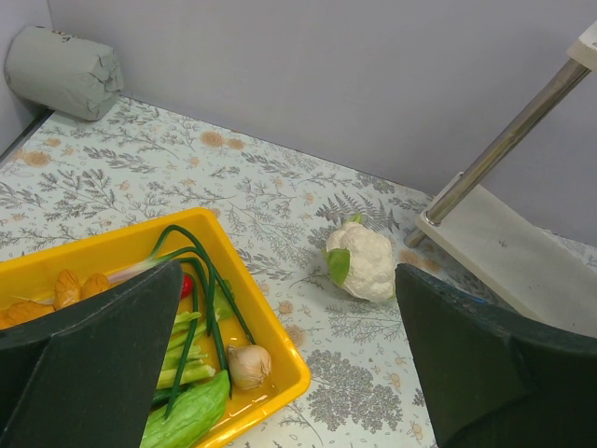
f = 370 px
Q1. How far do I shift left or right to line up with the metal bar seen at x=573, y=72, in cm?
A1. 29.1 cm right

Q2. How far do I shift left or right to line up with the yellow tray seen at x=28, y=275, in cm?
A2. 25.9 cm left

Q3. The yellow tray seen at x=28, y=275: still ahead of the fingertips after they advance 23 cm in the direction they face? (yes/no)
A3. no

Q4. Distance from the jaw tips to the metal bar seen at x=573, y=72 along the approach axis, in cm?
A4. approx. 28.2 cm

